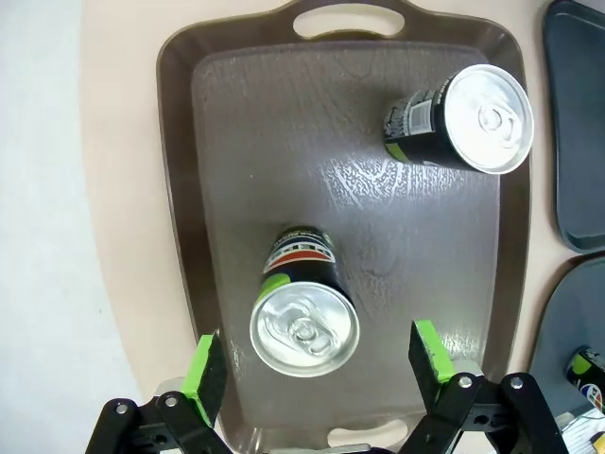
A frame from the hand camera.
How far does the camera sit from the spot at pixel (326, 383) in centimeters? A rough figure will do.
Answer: 30 cm
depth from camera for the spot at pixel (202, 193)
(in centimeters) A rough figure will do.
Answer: 26 cm
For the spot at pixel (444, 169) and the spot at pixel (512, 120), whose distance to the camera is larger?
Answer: the spot at pixel (444, 169)
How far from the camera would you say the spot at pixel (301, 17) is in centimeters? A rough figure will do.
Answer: 22 cm
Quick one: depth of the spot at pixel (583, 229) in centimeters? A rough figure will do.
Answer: 28 cm
